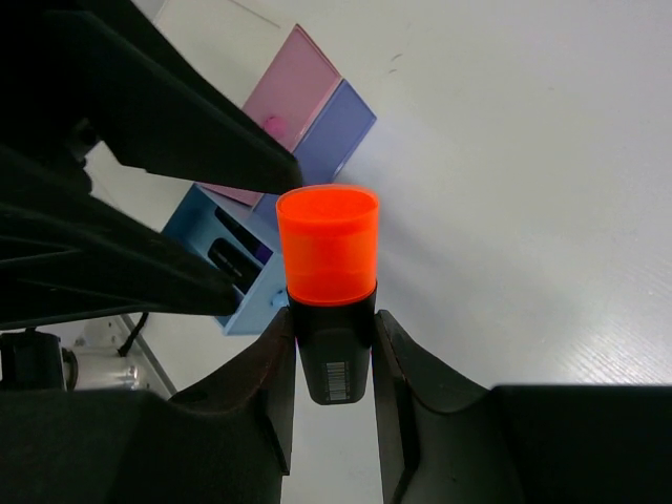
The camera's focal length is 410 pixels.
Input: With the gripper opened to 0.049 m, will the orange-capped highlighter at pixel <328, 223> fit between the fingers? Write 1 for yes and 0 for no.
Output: 1
